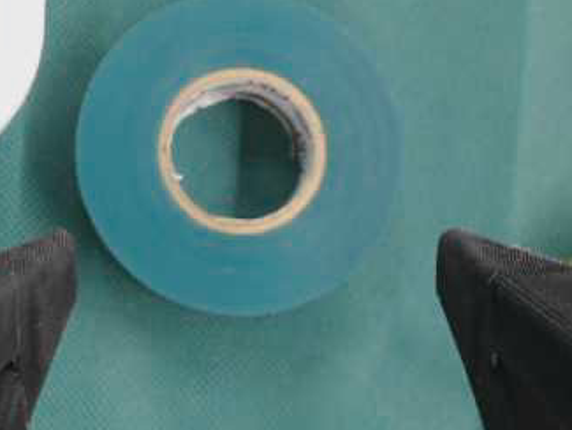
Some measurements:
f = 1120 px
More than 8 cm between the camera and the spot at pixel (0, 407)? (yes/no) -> yes
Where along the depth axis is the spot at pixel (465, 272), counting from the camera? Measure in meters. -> approximately 0.152 m
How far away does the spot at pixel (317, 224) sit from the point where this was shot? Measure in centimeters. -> approximately 24.8 cm
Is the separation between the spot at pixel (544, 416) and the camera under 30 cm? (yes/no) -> yes
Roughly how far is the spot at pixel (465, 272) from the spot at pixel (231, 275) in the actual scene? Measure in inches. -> approximately 3.9 in
